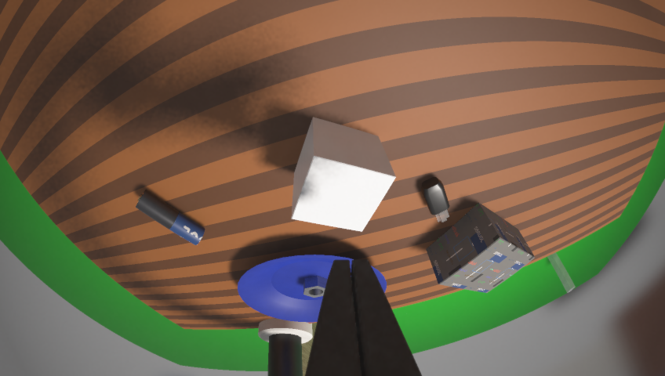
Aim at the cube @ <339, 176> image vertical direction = up
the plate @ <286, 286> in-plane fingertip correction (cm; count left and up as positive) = +6.0, -15.3
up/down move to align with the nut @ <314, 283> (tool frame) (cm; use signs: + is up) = -13.3
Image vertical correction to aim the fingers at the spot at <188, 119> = up
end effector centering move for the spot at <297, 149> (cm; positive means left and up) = +3.1, +2.4
